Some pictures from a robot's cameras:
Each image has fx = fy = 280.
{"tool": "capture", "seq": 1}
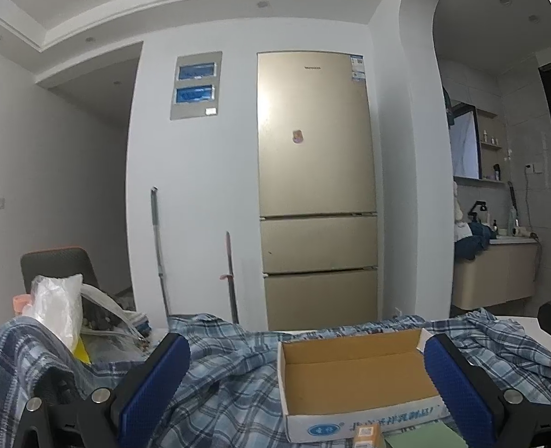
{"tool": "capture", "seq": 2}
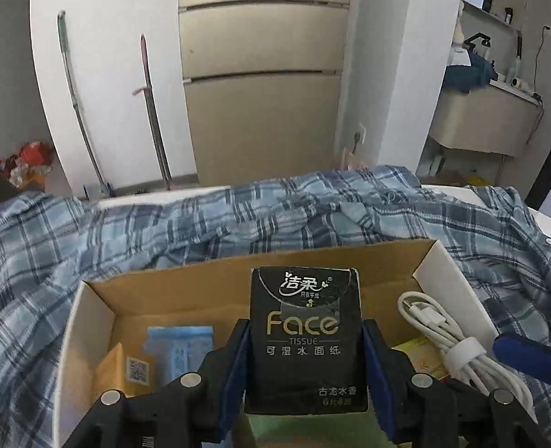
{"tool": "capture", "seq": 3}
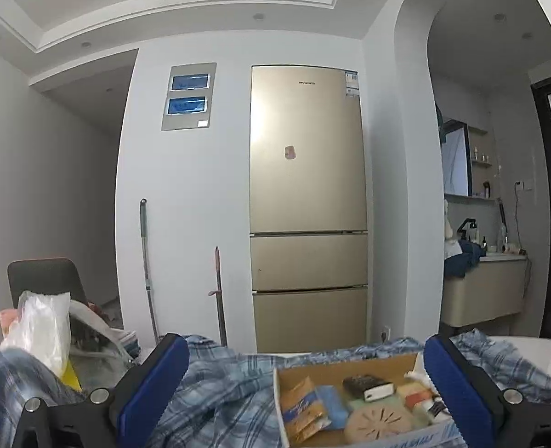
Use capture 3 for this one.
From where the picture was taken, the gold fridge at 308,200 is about 1.21 m away.
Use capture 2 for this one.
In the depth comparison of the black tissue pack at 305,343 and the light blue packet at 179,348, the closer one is the black tissue pack.
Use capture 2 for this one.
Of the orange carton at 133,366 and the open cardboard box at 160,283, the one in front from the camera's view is the orange carton.
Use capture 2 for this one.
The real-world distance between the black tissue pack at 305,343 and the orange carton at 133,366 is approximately 0.08 m.
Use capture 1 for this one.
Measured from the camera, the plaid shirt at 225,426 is 0.24 m away.
